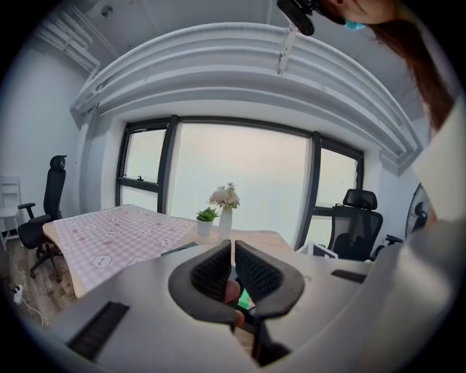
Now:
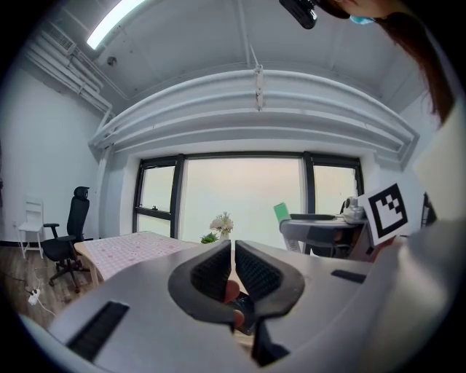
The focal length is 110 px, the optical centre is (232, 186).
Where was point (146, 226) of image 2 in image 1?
[130, 199]
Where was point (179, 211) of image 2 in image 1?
[168, 182]
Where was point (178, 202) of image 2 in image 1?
[167, 172]
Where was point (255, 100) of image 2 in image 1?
[277, 61]
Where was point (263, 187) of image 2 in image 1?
[267, 163]
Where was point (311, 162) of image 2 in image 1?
[319, 144]
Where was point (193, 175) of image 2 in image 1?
[186, 142]
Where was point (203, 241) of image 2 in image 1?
[200, 217]
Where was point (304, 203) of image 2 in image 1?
[307, 186]
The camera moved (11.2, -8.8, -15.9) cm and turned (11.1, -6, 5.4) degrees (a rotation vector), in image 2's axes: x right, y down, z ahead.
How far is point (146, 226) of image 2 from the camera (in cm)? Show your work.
In image 1: (130, 199)
Lens distortion: too large to triangulate
Estimated depth: about 155.4 cm
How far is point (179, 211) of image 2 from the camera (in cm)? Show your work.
In image 1: (168, 182)
Lens distortion: too large to triangulate
Estimated depth: about 143.5 cm
